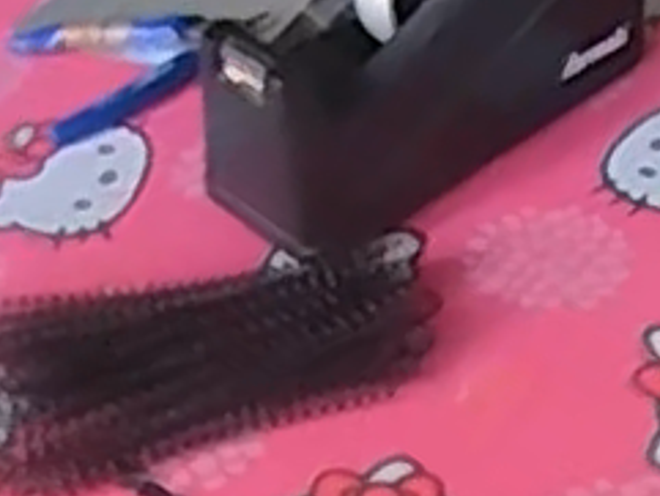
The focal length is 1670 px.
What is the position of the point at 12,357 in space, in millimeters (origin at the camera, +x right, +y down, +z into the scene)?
(-120, 42, 648)

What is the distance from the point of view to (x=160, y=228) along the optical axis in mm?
731

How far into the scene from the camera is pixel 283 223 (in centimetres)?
67.8

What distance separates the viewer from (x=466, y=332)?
2.139 feet

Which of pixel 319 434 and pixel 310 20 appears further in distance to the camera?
pixel 310 20

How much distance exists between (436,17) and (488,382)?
0.510 ft

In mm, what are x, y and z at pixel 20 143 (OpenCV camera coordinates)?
(-142, -48, 785)

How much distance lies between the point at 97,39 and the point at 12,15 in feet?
0.249

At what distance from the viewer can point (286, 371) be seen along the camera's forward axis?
2.071 feet

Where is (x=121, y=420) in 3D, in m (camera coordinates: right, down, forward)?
(-0.076, 0.063, 0.621)

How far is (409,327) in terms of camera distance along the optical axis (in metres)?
0.635

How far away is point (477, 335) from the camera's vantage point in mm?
650

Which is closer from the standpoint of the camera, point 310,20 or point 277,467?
point 277,467

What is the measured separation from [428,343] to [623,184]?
0.131 meters

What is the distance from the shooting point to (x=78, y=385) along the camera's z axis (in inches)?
24.84

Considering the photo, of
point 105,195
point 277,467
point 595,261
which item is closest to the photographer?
point 277,467

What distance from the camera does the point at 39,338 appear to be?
65.0 cm

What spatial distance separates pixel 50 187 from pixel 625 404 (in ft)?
0.946

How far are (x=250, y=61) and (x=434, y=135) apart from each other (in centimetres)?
8.8

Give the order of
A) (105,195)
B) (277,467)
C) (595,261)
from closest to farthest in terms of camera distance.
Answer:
(277,467) < (595,261) < (105,195)

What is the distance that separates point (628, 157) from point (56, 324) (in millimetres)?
254

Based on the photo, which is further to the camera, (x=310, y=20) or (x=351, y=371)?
(x=310, y=20)

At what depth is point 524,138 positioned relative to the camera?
73.6 cm
